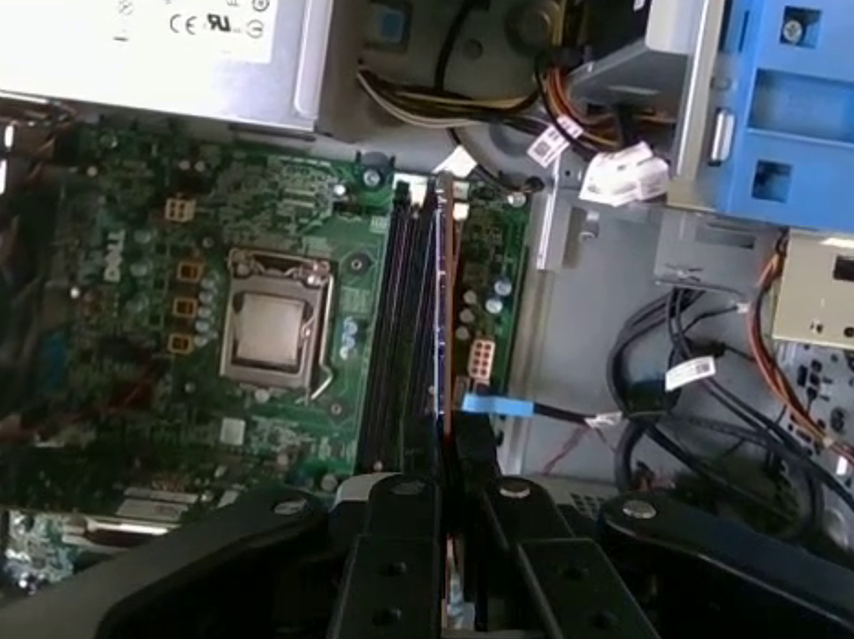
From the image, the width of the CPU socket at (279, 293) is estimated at 0.050 metres.
